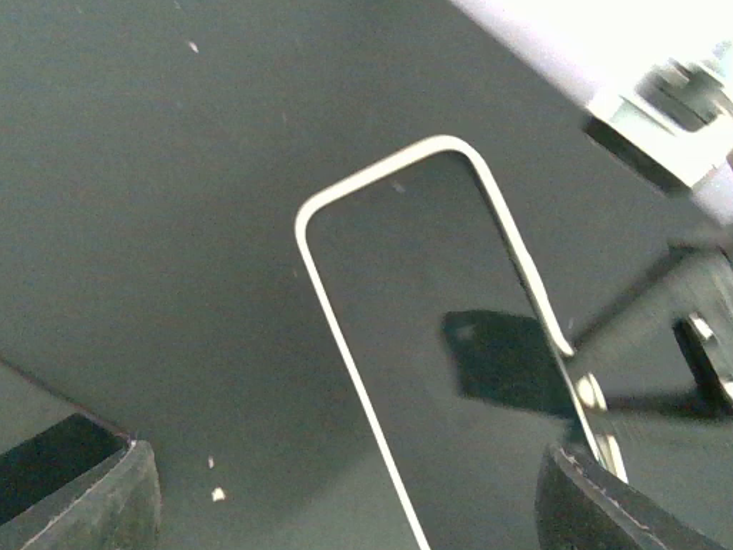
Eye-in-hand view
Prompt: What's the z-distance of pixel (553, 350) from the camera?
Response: The depth is 8 in.

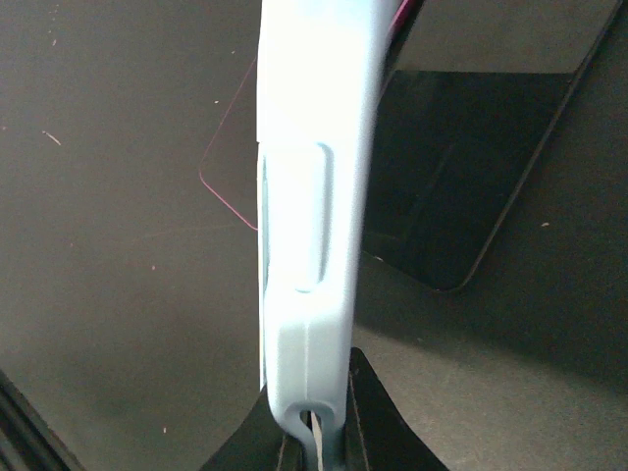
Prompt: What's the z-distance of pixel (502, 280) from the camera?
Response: The depth is 6 in.

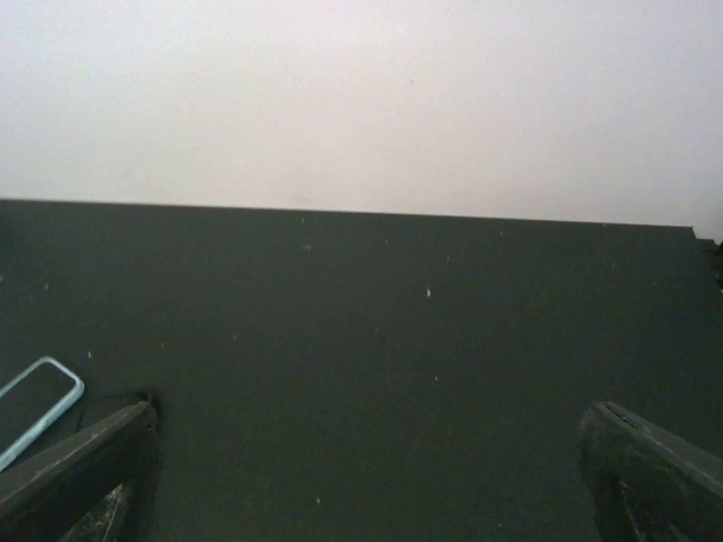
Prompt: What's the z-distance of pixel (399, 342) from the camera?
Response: The depth is 19 in.

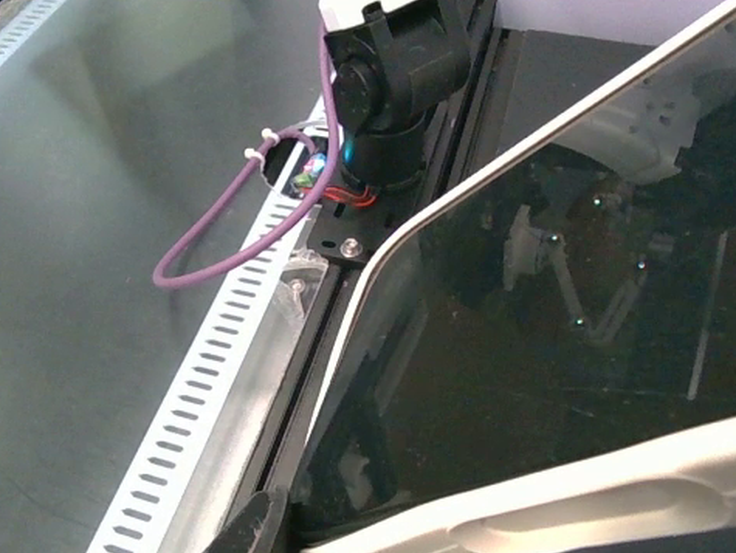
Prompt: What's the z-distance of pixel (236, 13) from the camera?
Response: The depth is 26 in.

